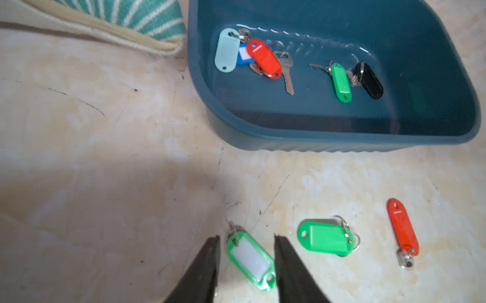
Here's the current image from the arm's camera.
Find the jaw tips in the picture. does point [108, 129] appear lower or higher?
higher
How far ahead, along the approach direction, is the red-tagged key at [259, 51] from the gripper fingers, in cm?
14.6 centimetres
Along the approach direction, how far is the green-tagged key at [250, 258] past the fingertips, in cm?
2.1 centimetres
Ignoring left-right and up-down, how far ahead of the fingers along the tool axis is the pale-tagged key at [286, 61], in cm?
15.6 centimetres
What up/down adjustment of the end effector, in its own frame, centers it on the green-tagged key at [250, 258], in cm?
4.3 centimetres down
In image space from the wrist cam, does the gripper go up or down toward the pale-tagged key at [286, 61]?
up
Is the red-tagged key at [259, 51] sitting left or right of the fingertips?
right
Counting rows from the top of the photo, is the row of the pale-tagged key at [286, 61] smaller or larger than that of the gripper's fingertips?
smaller
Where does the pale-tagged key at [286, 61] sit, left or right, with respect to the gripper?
right
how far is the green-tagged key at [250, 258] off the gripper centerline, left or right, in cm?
0.4 centimetres to the right
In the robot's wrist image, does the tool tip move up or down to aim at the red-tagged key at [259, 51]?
up
